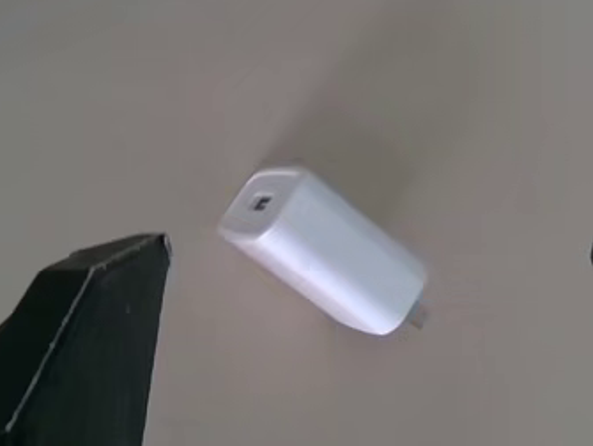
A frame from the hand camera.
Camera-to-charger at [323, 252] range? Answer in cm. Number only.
21.0

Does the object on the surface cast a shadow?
Yes, there is a soft shadow beside it.

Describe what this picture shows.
A white power adapter with a small port in one end lies on a plain greyish surface, with a dark gripper finger at the lower left.

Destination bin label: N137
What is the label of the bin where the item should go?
The item should go in the bin labelled N137.

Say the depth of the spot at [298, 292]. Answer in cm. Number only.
22.9

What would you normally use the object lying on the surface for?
Charging electronic devices

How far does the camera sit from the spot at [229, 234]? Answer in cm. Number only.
21.0

